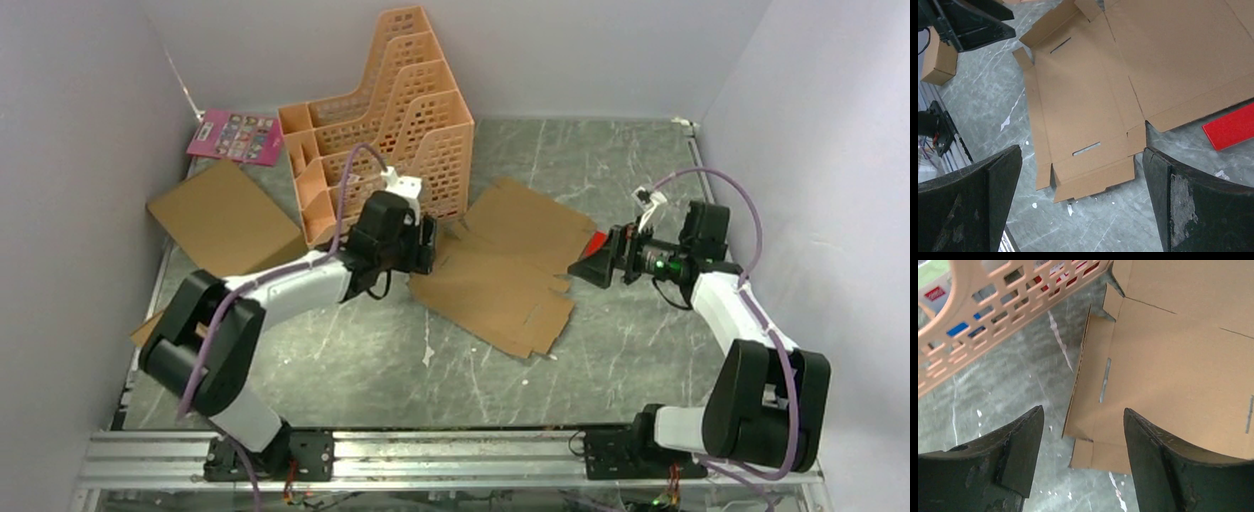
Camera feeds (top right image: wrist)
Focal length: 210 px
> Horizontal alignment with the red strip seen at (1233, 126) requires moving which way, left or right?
Pretty sure it's right.
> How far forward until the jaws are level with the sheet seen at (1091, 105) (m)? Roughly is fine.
About 0.13 metres, forward only.
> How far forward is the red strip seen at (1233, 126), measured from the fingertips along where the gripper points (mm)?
41 millimetres from the fingertips.
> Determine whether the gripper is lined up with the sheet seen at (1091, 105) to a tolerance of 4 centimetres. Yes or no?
no
